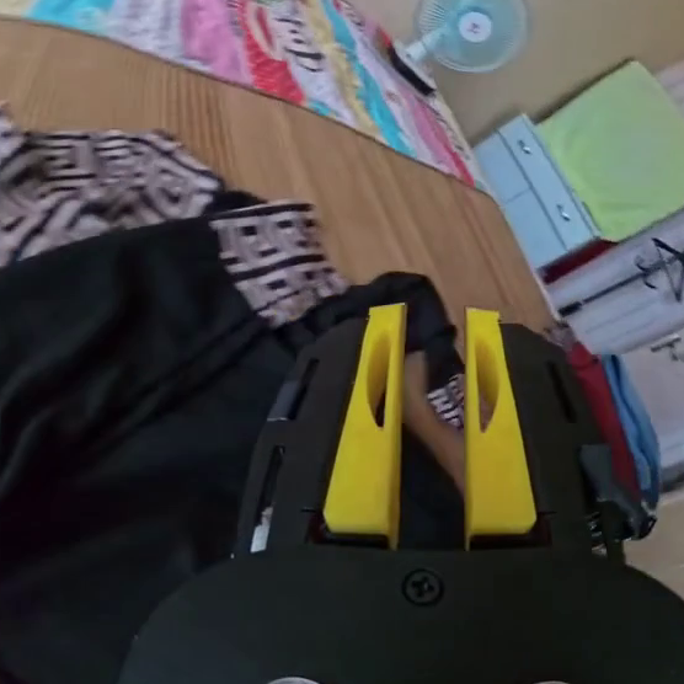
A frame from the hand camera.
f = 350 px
Q: How far does point (564, 238) sit from point (250, 427) (centimeters)? Just the number.
A: 227
Q: Please identify which of the mat at (358, 99) and the green cloth at (618, 145) is nearest the camera.
A: mat
Q: How far away from the viewer does the fan at (469, 16) sit (centimeters)? Just the number.
A: 83
Q: Based on this photo, what's the distance between the fan at (469, 16) and the green cloth at (618, 145) (centimeters)? Just the number.
A: 167
Q: Give me the range from the camera to point (266, 336). Answer in centimeters. Just the number.
A: 31
Q: Quick one: depth of point (509, 271) (centimeters)? Just the number.
A: 93
Q: In this picture, how far from the camera is point (186, 251) (centimeters)? Just the number.
A: 29
